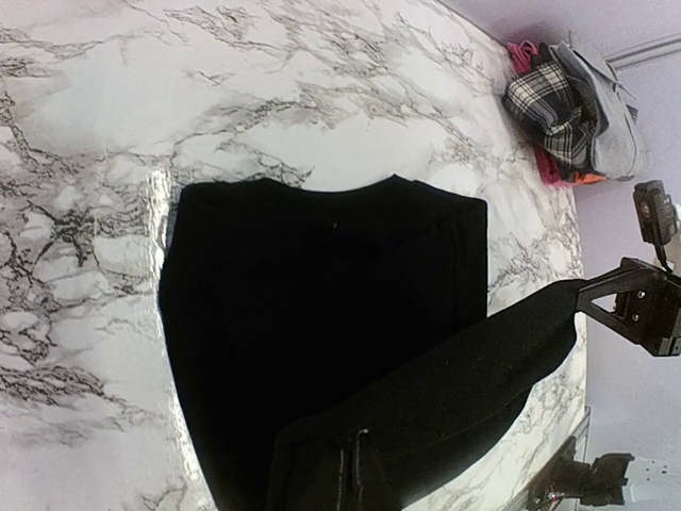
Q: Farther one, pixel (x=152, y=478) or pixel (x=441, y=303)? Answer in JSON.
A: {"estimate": "pixel (x=441, y=303)"}
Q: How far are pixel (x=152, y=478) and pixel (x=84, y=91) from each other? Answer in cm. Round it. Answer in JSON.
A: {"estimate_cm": 23}
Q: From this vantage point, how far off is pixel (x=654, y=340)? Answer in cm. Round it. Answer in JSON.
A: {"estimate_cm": 23}
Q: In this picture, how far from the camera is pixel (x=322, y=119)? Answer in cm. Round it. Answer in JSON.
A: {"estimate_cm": 26}
